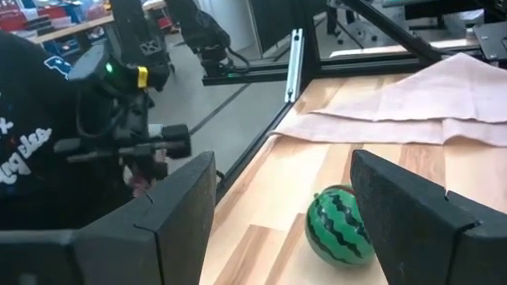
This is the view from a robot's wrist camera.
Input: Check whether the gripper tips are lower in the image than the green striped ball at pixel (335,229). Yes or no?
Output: no
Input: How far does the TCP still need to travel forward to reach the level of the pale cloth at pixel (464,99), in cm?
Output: 31.9
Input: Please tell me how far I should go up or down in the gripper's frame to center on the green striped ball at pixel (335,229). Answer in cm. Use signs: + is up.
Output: -11.5
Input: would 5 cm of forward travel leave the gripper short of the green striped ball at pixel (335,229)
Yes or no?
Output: yes
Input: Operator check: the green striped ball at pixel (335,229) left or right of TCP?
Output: right
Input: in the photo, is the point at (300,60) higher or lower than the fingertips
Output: higher
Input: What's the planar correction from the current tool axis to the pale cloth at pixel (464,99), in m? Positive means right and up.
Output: +0.278, -0.090
